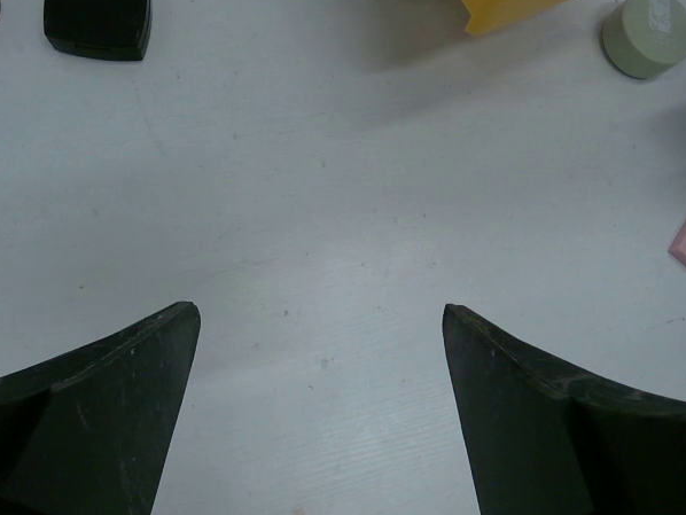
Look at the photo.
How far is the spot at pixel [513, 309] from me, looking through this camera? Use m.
It's roughly 0.359 m from the lens.
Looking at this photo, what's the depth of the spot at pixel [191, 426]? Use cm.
I'd say 29.5 cm.
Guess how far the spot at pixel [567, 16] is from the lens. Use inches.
16.9 in, roughly.
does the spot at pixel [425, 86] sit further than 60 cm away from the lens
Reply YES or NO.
NO
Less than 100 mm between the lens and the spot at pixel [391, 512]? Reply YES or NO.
NO
